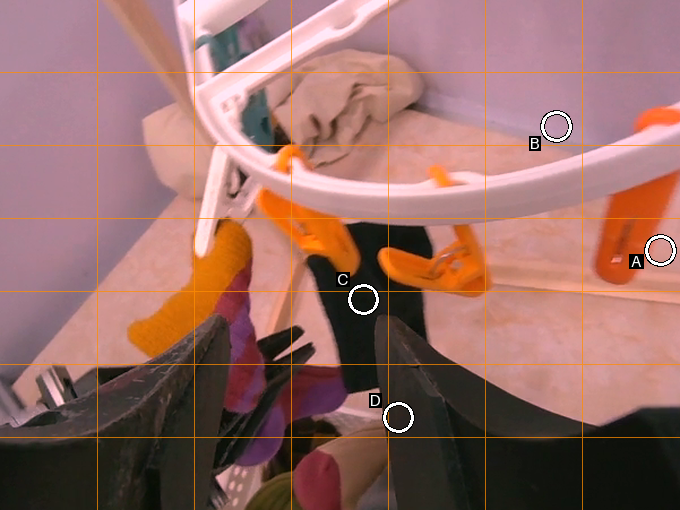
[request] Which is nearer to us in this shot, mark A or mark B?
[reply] mark A
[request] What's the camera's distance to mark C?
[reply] 21.9 centimetres
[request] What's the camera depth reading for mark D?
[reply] 10.7 centimetres
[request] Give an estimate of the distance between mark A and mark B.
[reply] 22.0 centimetres
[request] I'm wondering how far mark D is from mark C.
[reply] 11.3 centimetres
